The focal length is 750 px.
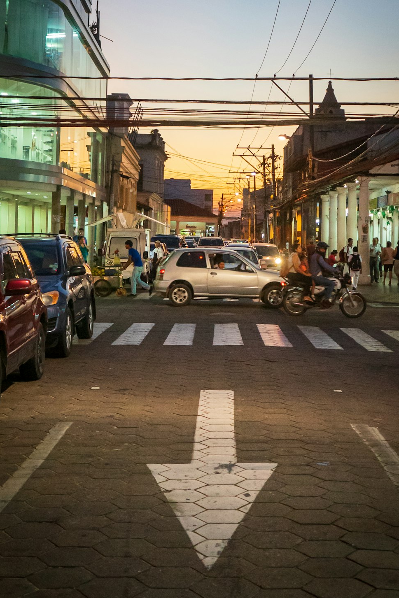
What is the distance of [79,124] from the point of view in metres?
23.6

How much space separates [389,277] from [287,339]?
55.5 feet

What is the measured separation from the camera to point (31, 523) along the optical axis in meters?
4.83

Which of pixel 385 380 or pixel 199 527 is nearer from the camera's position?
pixel 199 527

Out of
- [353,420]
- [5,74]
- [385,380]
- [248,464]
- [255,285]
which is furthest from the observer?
[5,74]

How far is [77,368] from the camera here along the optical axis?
11016mm

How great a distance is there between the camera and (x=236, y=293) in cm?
2107

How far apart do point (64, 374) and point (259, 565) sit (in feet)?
22.2

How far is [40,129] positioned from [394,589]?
31.4m

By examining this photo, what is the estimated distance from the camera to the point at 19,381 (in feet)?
32.8

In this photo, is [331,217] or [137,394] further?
[331,217]

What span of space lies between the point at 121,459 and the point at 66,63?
31.9 meters

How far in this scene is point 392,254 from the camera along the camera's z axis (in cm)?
3048

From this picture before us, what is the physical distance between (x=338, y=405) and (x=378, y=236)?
33791mm

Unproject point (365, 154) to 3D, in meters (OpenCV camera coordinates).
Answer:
(8.56, -7.46, 38.19)

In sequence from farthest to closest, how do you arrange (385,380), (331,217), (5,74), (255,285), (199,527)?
(331,217)
(5,74)
(255,285)
(385,380)
(199,527)

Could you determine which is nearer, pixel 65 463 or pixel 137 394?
pixel 65 463

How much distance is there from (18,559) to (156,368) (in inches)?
265

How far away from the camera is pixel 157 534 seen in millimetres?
4621

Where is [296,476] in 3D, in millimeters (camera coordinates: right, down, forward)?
(753, 1383, 5819)

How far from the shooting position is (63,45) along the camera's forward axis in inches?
1342

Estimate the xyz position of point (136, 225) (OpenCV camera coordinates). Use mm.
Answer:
(-3996, -4708, 47639)

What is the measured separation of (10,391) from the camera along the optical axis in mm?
9360
